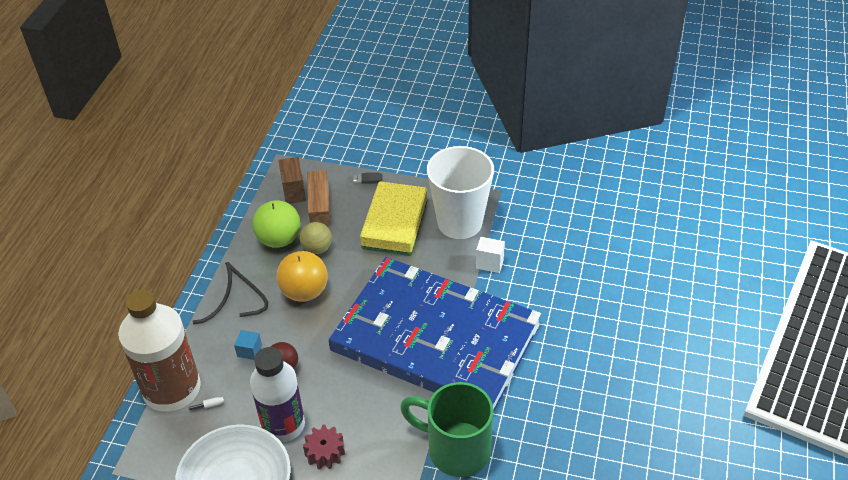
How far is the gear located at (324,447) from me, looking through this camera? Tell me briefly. The depth of the gear located at (324,447) is 1.1 m.
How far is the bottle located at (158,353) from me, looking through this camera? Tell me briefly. The depth of the bottle located at (158,353) is 1.1 m.
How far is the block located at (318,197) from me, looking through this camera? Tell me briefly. The depth of the block located at (318,197) is 1.4 m.
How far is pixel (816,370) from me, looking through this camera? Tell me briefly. The depth of pixel (816,370) is 1.2 m.
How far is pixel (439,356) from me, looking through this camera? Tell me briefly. The depth of pixel (439,356) is 1.2 m.
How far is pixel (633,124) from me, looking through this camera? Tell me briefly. The depth of pixel (633,124) is 1.5 m.
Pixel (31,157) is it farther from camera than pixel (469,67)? yes
